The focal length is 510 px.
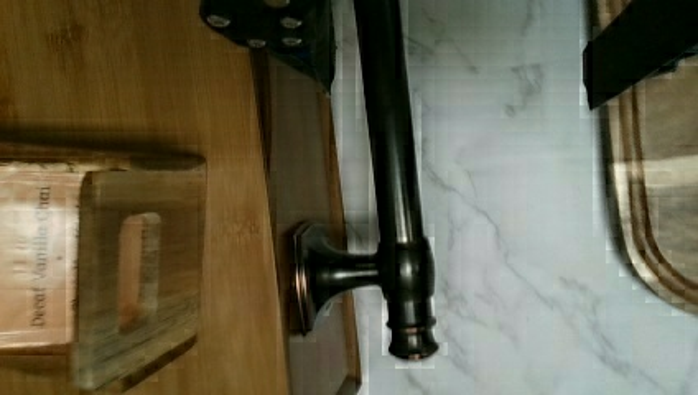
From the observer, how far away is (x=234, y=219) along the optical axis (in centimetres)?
20.8

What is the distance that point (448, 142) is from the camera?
0.32m

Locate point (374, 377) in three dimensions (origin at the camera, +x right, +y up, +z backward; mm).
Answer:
(12, -122, -335)

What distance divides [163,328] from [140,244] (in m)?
0.04

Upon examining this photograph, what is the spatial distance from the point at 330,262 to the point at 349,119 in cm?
11.5

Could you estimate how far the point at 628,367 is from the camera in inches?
11.83

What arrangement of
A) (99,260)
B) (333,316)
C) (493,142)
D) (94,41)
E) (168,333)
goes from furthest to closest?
1. (493,142)
2. (333,316)
3. (94,41)
4. (168,333)
5. (99,260)

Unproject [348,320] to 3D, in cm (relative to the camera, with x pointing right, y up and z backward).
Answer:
(-0.5, -8.0, -31.8)

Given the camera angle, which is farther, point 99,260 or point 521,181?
point 521,181

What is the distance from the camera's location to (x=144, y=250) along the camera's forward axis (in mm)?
175

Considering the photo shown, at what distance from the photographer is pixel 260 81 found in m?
0.21

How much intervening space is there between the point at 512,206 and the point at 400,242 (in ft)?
0.34

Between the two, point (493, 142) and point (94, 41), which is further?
point (493, 142)

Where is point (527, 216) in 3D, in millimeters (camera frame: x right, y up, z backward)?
(103, -15, -307)

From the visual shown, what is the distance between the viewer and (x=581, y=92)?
295 mm

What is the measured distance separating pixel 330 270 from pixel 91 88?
132 mm

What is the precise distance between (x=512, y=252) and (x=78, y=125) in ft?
0.80

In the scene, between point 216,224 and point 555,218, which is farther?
point 555,218

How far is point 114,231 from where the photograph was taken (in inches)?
6.30

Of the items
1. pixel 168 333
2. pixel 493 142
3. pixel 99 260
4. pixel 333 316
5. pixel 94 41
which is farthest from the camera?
pixel 493 142

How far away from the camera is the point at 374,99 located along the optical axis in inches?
9.35

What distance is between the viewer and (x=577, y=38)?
293mm

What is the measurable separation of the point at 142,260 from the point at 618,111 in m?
0.25
